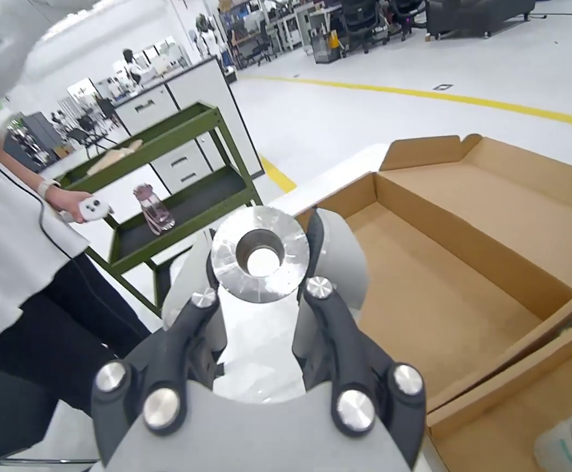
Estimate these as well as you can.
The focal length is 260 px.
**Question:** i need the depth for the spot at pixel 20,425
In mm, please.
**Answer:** 572 mm.

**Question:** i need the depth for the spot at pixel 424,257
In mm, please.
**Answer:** 384 mm.

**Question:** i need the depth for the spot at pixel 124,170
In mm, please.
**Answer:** 834 mm.

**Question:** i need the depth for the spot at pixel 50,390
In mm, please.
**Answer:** 517 mm.

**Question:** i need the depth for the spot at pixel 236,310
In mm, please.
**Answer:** 447 mm.

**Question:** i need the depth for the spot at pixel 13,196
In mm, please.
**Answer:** 444 mm.

